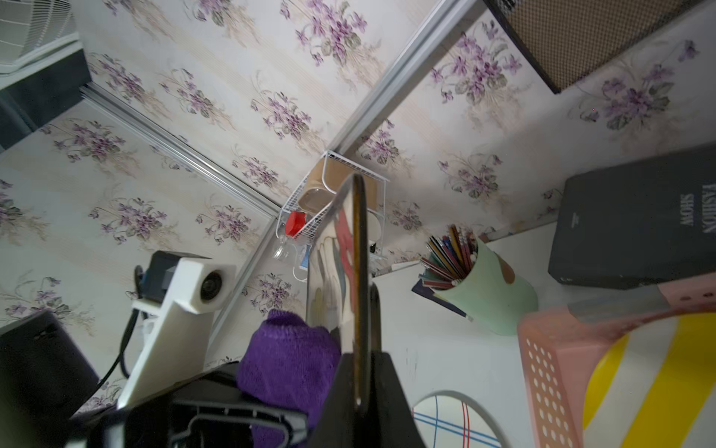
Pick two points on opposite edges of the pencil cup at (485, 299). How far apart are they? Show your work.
Physical size ≈ 9.5 cm
Edge pixels: (472, 317), (511, 269)
Apparent size = √((511 - 472)² + (317 - 269)²) = 62 px
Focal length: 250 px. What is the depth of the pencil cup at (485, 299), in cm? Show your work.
Depth = focal length × physical size / apparent size = 250 × 9.5 / 62 = 38.3 cm
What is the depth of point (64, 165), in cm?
57.3
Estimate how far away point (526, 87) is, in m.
0.381
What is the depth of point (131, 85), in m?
0.599
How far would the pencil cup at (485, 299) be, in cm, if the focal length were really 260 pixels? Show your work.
Depth = focal length × physical size / apparent size = 260 × 9.5 / 62 = 39.8 cm
